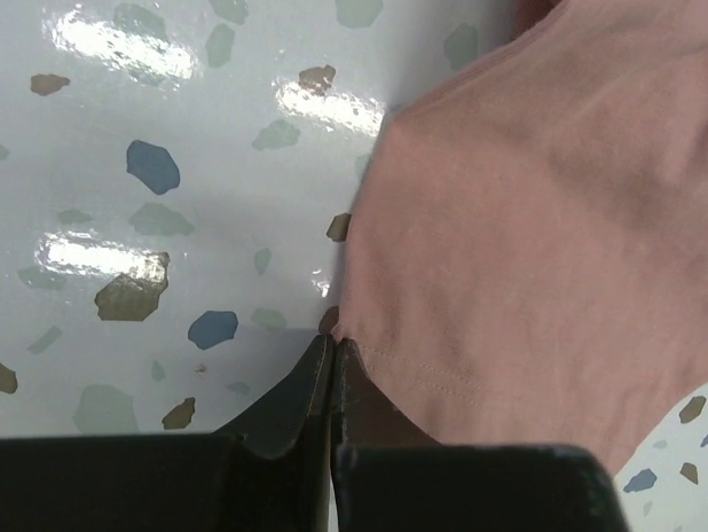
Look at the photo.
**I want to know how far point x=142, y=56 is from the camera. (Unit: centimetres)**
roughly 11.9 centimetres

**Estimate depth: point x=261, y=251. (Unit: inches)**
roughly 5.5 inches

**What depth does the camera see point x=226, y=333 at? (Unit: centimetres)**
roughly 14.2 centimetres

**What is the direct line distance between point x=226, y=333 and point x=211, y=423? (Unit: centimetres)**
roughly 3.3 centimetres

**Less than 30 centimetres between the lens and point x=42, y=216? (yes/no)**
yes

